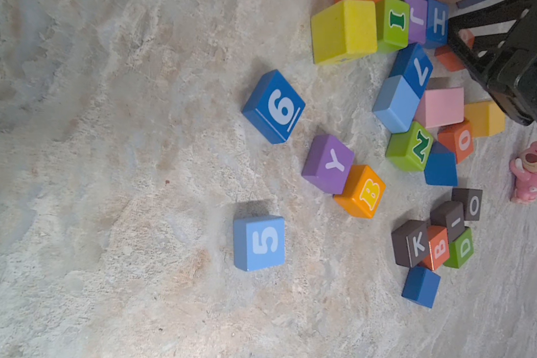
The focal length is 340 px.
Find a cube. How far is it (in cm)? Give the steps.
Location: (344, 26)
Endpoints: (312, 34), (375, 28)
Size in pixels = √((375 - 312)² + (34 - 28)²) = 63 px
Physical size ≈ 3.9 cm
Depth = focal length · physical size / size in pixels = 340 · 3.9 / 63 = 21.0 cm
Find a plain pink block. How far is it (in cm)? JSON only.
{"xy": [443, 103], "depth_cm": 29.2}
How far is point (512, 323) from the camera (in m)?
0.465
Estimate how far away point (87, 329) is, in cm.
17.7
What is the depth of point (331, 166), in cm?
23.4
